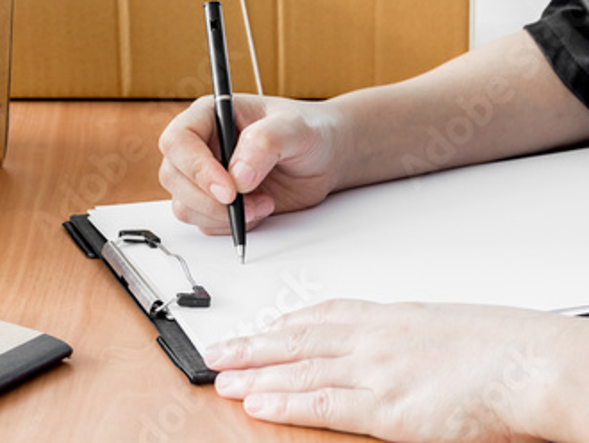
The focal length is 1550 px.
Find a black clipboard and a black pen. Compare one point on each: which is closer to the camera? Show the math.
Black clipboard: pixel (161, 325), depth ~ 76.8 cm
Black pen: pixel (225, 115), depth ~ 86.9 cm
Comparison: 76.8 < 86.9
Answer: black clipboard
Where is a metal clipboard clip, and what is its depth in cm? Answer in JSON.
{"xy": [141, 283], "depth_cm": 79.5}
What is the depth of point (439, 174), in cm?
93.7
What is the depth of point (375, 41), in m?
1.087
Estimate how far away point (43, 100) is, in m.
1.119
